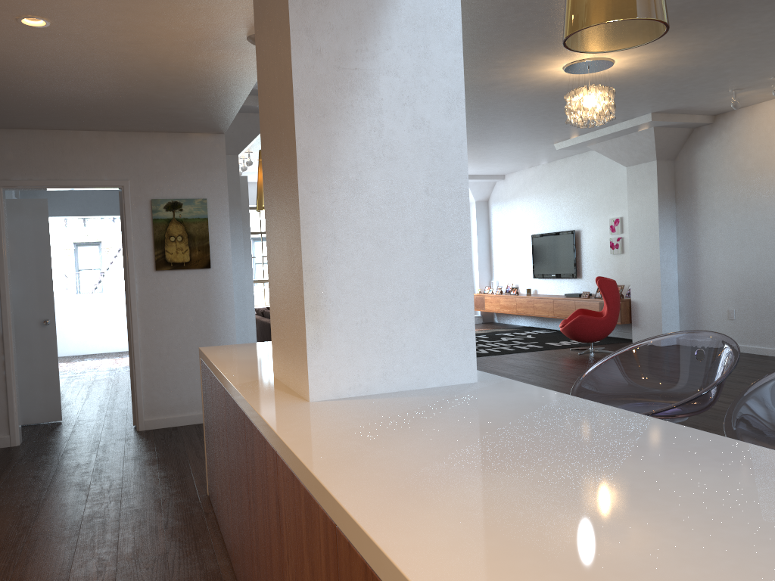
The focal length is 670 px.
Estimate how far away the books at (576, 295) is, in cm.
1115.6
